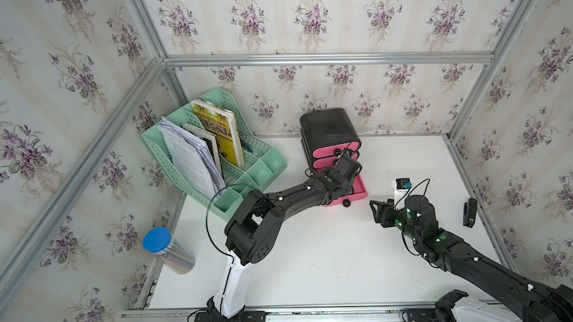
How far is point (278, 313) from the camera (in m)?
0.785
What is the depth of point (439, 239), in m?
0.626
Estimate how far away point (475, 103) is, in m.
1.106
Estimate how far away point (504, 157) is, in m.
0.982
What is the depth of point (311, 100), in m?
1.137
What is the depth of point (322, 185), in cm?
68.5
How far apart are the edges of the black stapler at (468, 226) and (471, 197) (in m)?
0.106
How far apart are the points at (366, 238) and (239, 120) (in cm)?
67.4
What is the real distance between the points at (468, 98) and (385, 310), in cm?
88.8
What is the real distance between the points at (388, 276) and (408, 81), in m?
0.737
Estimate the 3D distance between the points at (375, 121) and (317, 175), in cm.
61.7
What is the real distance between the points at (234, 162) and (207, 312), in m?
0.545
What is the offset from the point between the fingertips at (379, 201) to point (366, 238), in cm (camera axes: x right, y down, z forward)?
-3.0, 13.9, 6.5
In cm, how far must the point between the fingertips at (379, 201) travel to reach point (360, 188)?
17.7
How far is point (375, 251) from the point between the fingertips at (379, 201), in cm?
17.7
